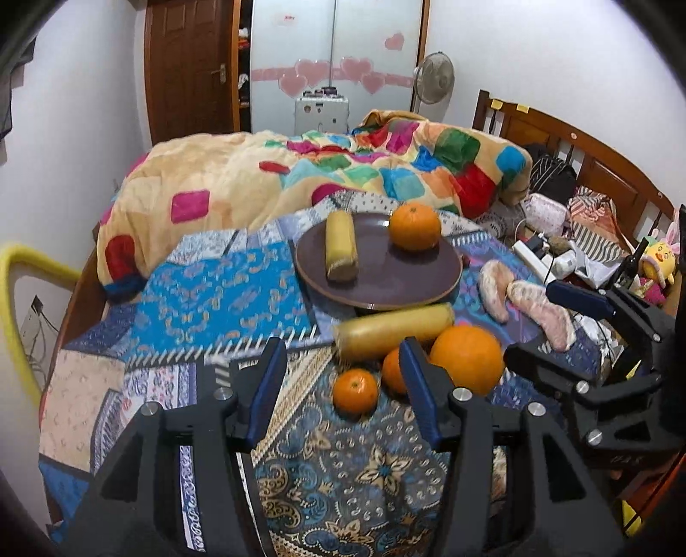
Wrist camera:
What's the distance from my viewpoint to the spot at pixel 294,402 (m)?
0.18
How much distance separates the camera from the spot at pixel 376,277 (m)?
0.29
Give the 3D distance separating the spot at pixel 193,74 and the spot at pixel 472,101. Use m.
2.38
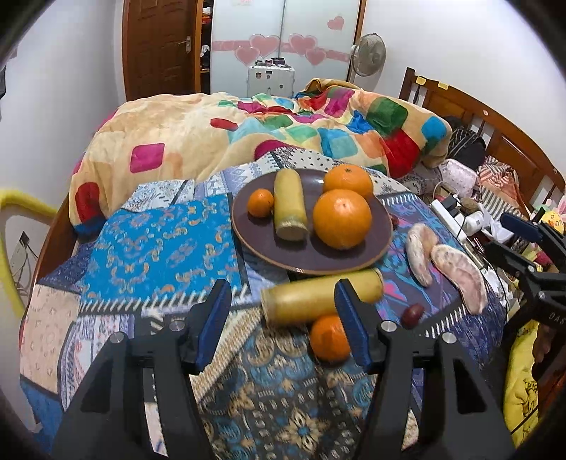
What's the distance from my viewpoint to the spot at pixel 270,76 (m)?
1.37
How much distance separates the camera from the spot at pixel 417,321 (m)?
0.17
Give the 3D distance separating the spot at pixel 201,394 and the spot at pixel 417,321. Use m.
0.20
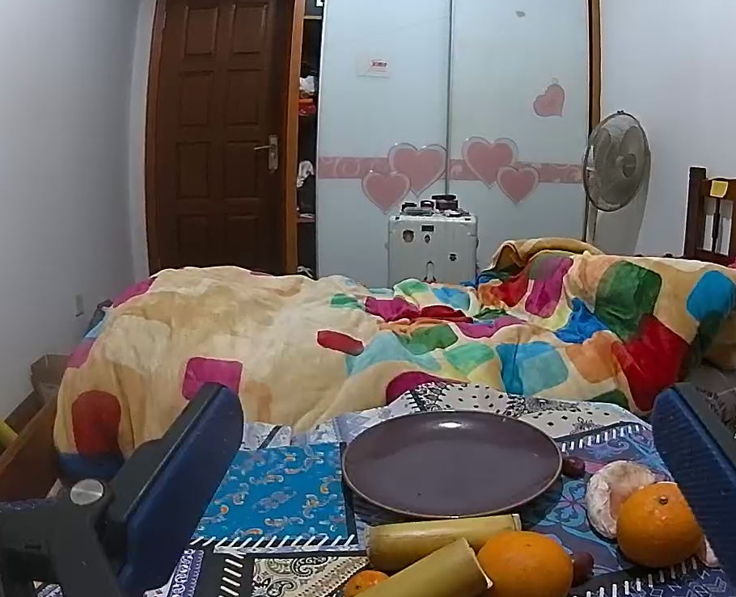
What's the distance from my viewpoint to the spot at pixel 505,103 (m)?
2.22
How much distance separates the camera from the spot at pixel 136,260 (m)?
2.80
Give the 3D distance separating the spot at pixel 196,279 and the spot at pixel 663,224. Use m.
1.85
